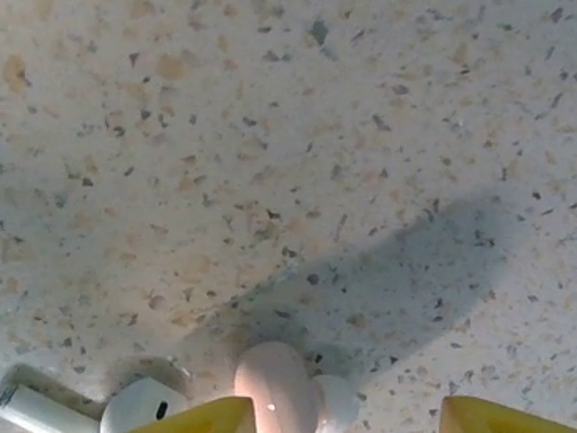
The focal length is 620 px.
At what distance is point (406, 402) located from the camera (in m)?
0.135

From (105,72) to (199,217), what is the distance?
0.030 metres

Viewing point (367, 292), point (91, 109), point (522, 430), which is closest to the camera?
point (522, 430)

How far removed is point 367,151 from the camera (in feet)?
0.388

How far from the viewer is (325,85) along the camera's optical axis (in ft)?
0.371

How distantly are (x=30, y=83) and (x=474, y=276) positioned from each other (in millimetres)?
94

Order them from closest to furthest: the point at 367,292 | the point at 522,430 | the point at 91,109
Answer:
the point at 522,430
the point at 91,109
the point at 367,292

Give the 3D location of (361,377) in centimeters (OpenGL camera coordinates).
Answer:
(1.6, -3.4, -13.1)

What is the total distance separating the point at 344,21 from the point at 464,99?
30 millimetres

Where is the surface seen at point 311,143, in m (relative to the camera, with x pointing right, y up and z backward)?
(0.004, 0.014, -0.115)

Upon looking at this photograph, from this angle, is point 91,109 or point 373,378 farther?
point 373,378

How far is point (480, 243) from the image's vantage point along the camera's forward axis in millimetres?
130

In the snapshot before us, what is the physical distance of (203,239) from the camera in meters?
0.115

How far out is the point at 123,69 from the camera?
0.105 metres

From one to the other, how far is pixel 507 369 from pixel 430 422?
0.072 ft

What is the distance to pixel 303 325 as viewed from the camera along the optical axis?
0.409 ft

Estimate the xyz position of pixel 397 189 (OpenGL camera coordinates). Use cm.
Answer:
(2.2, 0.6, -12.2)

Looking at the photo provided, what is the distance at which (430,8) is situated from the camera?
11.4cm

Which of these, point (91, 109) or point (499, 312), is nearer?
point (91, 109)

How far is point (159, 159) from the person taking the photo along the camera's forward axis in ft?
0.360

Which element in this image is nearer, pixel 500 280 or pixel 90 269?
pixel 90 269

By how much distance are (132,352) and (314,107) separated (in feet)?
0.186

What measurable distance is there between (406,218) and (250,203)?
0.032m
